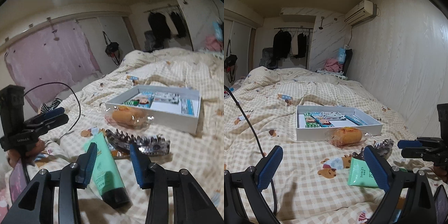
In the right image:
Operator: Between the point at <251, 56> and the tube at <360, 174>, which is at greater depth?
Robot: point at <251, 56>
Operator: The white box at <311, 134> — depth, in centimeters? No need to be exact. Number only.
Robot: 25
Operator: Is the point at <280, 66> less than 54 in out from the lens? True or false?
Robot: False.
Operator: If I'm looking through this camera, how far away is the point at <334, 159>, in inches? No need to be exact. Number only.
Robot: 7
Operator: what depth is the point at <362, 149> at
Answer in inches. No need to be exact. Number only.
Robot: 8
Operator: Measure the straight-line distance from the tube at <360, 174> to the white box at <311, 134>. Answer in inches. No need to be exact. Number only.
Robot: 6
